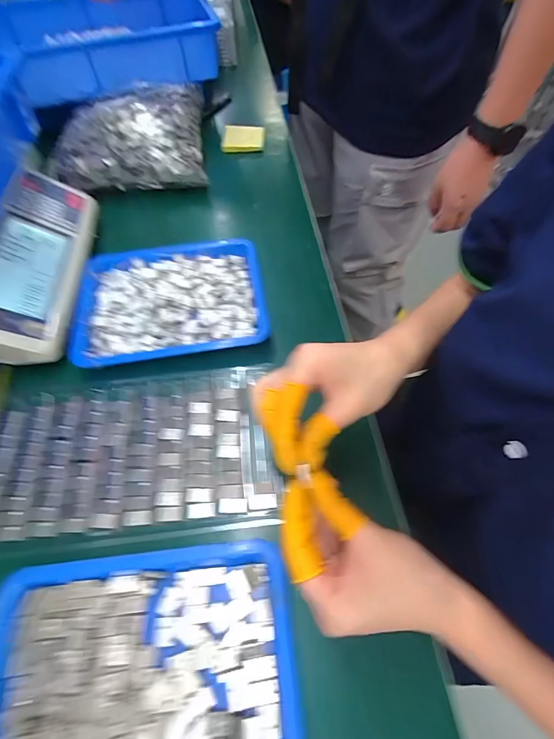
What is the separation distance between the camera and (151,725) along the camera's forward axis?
0.776ft

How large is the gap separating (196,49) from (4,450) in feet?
2.581

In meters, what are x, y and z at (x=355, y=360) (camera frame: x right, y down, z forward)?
(0.056, -0.007, 0.250)

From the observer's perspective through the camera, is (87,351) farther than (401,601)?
Yes

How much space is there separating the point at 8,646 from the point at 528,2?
32.07 inches

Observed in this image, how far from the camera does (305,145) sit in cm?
73.7

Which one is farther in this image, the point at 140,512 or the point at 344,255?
the point at 344,255

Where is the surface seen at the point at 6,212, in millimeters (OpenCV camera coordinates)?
(-324, -189, 420)

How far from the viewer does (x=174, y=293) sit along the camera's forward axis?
43.5cm

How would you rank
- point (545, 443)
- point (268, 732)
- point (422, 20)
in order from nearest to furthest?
point (545, 443)
point (268, 732)
point (422, 20)

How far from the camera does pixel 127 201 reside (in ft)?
1.846

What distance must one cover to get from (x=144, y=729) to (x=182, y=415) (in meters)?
0.229

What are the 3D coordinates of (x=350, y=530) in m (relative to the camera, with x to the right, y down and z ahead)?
(0.047, 0.104, 0.225)

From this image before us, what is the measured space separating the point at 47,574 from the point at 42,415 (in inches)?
6.09

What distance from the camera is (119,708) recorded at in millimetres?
240

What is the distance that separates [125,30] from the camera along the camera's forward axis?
68.9 centimetres

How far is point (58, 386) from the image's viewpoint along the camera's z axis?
381 mm

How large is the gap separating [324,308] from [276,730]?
389 millimetres

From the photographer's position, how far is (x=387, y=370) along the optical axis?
0.832 ft

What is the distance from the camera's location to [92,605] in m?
0.268

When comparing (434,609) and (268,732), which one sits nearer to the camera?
(434,609)

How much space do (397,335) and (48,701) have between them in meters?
0.360

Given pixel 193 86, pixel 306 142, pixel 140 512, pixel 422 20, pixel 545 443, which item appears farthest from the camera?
pixel 306 142
